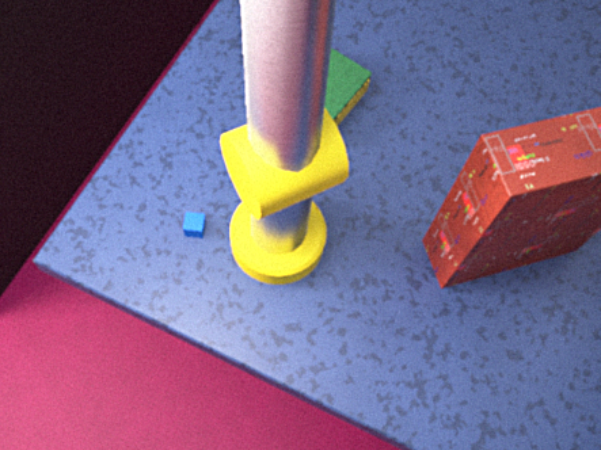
In this picture, how far from the camera is the box seen at 548,187? Round it.
Approx. 0.53 metres.
In this picture, how far from the camera is the cube seen at 194,225? Round it.
Approx. 0.71 metres.
In this picture, how far from the camera is pixel 584,331? Round it.
Approx. 0.71 metres.
In this picture, how far from the camera is pixel 308,191? Round it.
Approx. 0.56 metres.
In this picture, how far from the camera is pixel 428,251? Round it.
Approx. 0.73 metres.
